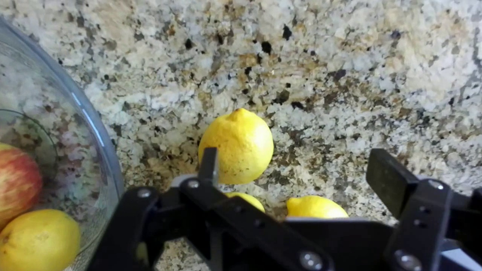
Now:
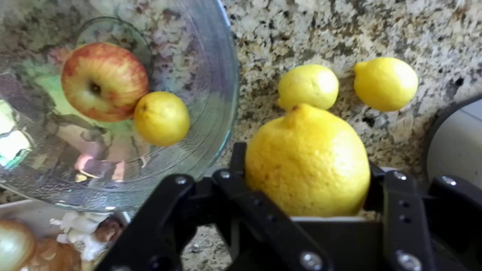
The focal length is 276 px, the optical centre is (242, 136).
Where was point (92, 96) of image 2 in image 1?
out of view
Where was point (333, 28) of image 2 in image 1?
hidden
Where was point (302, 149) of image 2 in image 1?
moved
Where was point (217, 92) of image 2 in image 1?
hidden
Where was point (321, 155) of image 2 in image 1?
moved
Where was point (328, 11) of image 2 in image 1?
hidden
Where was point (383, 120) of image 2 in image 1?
hidden
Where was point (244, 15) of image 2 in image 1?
[169, 129]
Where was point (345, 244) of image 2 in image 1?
on the gripper
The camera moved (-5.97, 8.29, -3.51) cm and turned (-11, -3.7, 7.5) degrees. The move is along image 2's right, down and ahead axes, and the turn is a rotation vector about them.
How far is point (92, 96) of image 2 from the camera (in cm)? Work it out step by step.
Same point in image 1: out of view, so can't triangulate
Depth by eye: about 27.2 cm
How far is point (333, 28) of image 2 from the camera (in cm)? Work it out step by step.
Same point in image 1: hidden, so can't triangulate
Depth by eye: about 31.1 cm
